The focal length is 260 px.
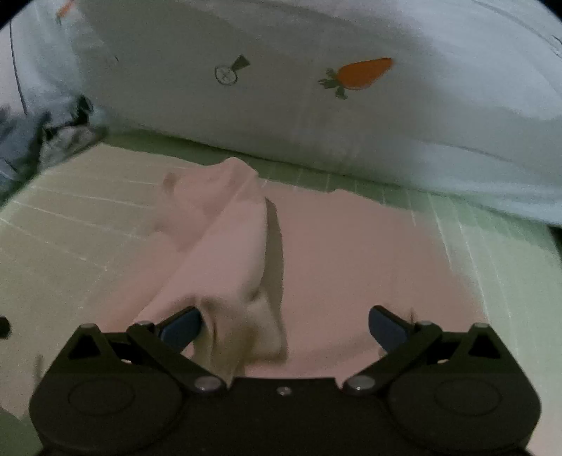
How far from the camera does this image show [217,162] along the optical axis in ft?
1.162

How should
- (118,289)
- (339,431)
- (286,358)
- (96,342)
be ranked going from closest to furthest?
(339,431), (96,342), (286,358), (118,289)

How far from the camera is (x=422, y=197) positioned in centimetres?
33.8

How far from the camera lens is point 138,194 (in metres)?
0.302

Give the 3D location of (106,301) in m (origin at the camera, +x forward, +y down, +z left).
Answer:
(0.194, 0.055, 0.165)

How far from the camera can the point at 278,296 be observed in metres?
0.212

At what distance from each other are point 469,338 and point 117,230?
322mm

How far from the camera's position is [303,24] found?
0.544ft

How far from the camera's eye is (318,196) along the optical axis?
1.033 ft

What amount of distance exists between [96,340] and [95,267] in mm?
205

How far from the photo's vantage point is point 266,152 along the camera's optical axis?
1.045 ft

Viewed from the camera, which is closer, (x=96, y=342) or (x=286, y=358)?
(x=96, y=342)

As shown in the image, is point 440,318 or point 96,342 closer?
point 96,342

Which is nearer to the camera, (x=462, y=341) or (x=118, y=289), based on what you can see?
(x=462, y=341)

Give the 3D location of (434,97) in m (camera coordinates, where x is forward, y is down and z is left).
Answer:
(0.193, -0.138, -0.142)

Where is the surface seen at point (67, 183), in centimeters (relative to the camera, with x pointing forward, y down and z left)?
(32.0, -9.8, 37.4)

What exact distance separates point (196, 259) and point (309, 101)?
0.606ft

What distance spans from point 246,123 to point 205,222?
12.7cm

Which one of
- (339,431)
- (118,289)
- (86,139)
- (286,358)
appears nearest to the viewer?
(339,431)

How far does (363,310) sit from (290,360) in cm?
7.7

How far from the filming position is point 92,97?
31.5 cm

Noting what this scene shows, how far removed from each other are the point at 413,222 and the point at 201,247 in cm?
25.0

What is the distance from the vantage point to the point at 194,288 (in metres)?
0.153
